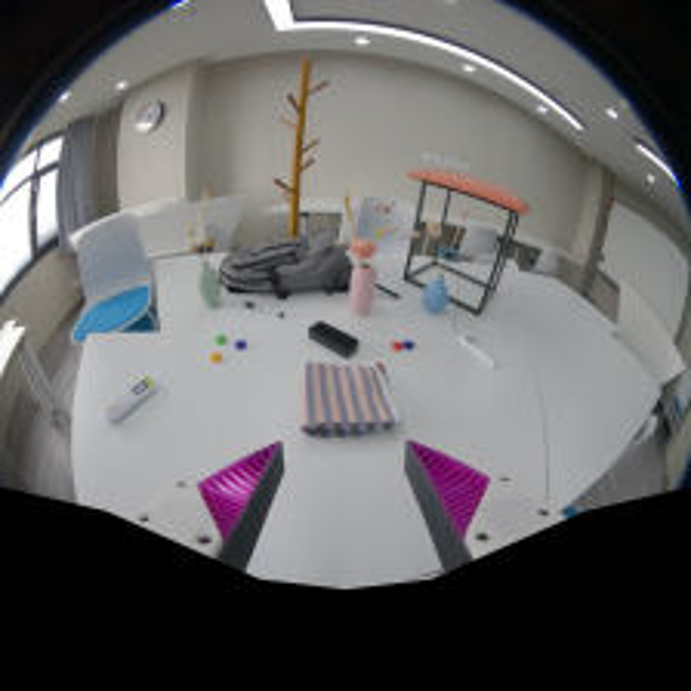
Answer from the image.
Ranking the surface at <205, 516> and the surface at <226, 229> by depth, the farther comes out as the surface at <226, 229>.
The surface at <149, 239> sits 51.9 inches from the camera.
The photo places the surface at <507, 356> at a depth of 29.1 inches.
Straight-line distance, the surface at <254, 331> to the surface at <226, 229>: 46.4 inches.
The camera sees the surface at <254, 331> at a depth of 28.3 inches.
